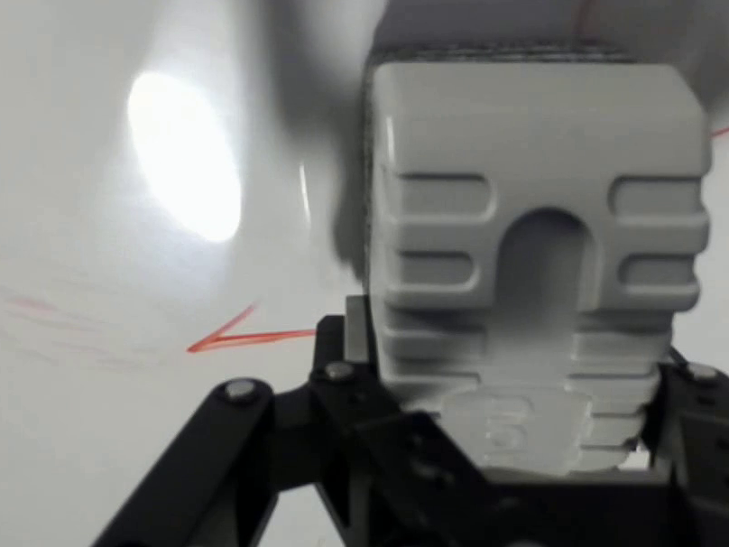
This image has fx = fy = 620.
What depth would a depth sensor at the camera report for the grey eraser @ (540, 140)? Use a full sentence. The grey eraser @ (540, 140) is at a depth of 10.6 cm.
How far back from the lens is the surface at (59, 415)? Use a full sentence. The distance between the lens and the surface at (59, 415) is 21.7 cm.
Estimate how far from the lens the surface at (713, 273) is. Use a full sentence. Relative to the camera, the surface at (713, 273) sits at a depth of 17.8 cm.
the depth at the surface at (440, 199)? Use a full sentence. The estimated depth of the surface at (440, 199) from the camera is 10.9 cm.
